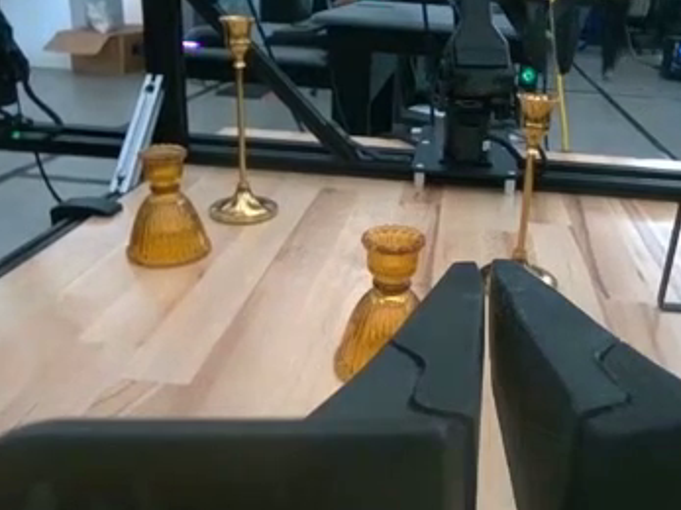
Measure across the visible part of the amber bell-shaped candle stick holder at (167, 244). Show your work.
True size ≈ 9.9 cm
Edges: (169, 146), (169, 265)
Size in the image = 265 − 146 = 119 px
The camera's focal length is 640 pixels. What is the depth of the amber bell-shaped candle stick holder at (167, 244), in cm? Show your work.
Depth = focal length × true size ÷ size in the image = 640 × 9.9 ÷ 119 = 53.2 cm
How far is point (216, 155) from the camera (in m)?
0.783
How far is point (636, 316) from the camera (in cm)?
49.5
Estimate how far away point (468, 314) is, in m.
0.081
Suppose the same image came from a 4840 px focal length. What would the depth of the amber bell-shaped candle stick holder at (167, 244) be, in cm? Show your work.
Depth = focal length × true size ÷ size in the image = 4840 × 9.9 ÷ 119 = 402.7 cm
